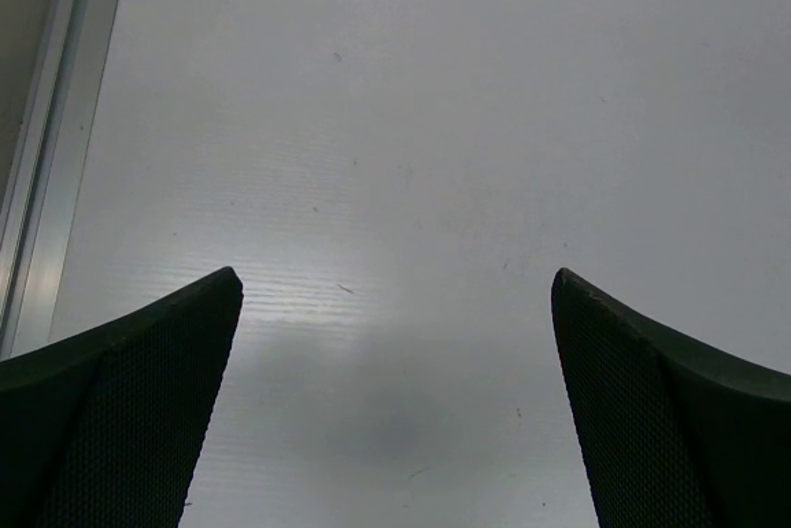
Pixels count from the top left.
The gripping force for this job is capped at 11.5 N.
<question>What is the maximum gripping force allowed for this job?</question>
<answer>11.5 N</answer>
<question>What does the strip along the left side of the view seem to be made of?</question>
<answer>It seems to be made of metal, possibly aluminium.</answer>
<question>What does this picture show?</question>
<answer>Two dark, textured gripper fingers are held over a scuffed, pale grey surface with a strip along its left edge.</answer>
<question>remaining fingertip advance to the point located at (44,185)?</question>
<answer>5.7 in</answer>
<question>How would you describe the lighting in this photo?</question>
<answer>Dim, with a soft reflected glow</answer>
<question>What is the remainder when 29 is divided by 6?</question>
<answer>5</answer>
